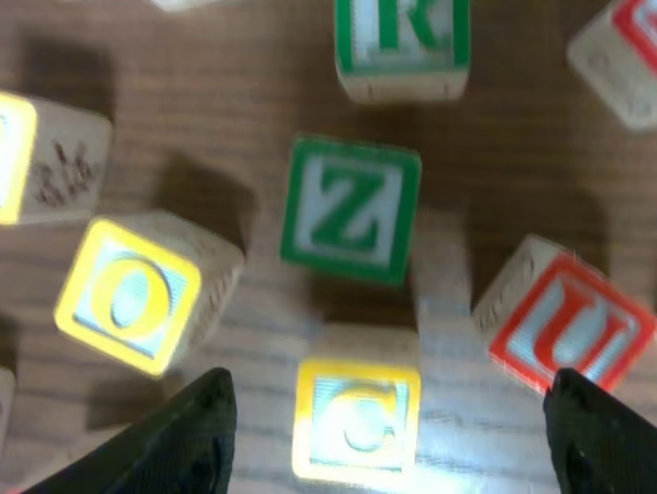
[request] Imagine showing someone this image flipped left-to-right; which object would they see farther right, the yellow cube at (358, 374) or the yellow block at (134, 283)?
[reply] The yellow block
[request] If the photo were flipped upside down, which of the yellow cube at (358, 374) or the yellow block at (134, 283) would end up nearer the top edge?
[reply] The yellow cube
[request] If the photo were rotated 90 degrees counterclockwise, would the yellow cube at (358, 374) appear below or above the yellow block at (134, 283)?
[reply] Above
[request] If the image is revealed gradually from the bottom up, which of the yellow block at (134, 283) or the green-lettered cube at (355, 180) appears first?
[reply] The yellow block
